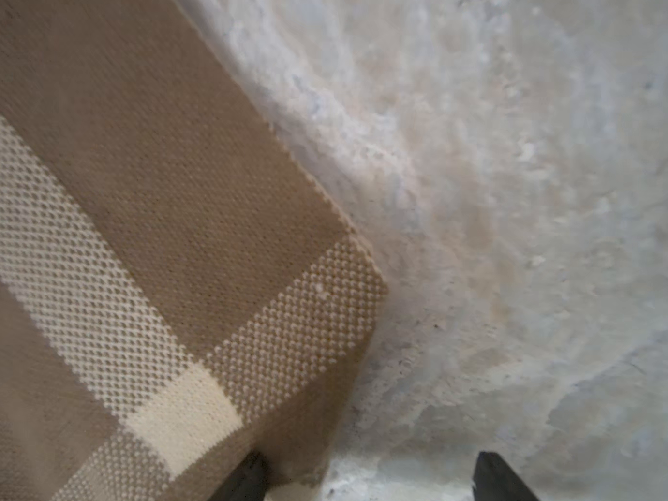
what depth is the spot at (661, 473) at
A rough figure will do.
8 cm

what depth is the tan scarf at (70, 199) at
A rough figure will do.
10 cm

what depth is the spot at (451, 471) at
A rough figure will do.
10 cm

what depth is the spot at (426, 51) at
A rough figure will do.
8 cm

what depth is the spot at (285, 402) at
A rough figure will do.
9 cm

